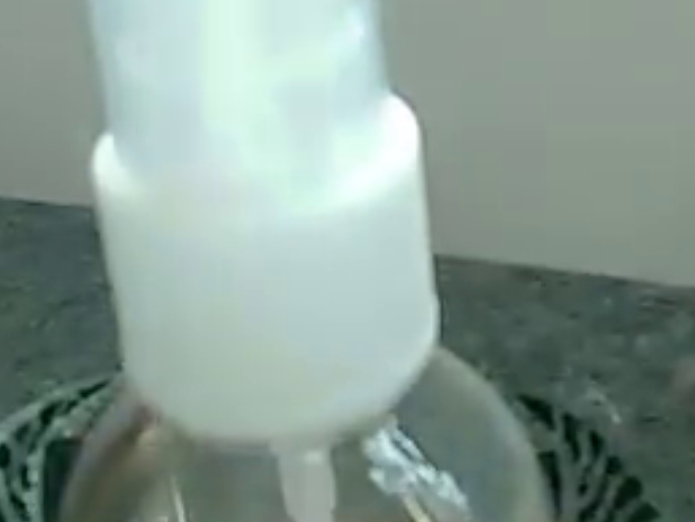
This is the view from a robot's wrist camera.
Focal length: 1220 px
Distance from the spot at pixel (x=685, y=269) to the spot at pixel (x=17, y=306)? Measure in centimetres. Format: JSON

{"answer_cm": 16}

The spot at pixel (x=634, y=231) is how far from the camera? Measure in centimetres. Format: JSON

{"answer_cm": 28}

How far into the scene is the spot at pixel (x=17, y=306), counting from the camera? Measure in centimetres. Format: JSON

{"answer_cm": 30}

Distance of the spot at pixel (x=685, y=269) from the lens? Measure in centimetres. Format: JSON

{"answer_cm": 28}

So how far is the spot at pixel (x=626, y=282) from the spot at pixel (x=12, y=393)? Measure in centimetres. Format: JSON

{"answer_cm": 14}

Estimate the true distance between the spot at pixel (x=634, y=231) and the spot at pixel (x=442, y=174). Measure in centimetres. Format: JSON

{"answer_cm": 5}

